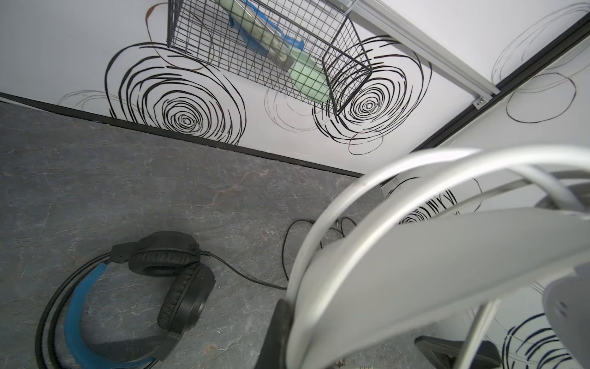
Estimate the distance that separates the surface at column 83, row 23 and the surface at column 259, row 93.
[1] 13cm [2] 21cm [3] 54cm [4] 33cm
[4] 33cm
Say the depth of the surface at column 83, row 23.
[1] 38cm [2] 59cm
[1] 38cm
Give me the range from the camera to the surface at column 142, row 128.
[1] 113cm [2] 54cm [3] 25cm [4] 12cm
[2] 54cm
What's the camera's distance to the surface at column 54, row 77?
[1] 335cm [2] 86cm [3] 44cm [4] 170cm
[3] 44cm
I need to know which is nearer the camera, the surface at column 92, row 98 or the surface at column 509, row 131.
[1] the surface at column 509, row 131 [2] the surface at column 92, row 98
[2] the surface at column 92, row 98
